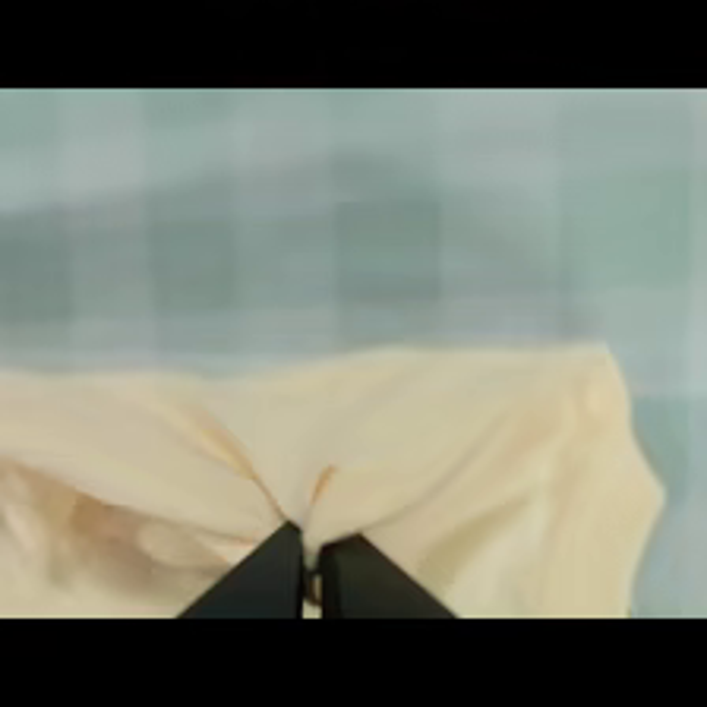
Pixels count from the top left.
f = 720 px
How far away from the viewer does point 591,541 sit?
Approx. 25 cm.

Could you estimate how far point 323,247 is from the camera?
Approx. 28 cm.

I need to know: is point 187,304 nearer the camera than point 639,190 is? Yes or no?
No.

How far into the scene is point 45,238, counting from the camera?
Approx. 32 cm.

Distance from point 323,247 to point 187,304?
Approx. 6 cm.

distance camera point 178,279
Approx. 30 cm.

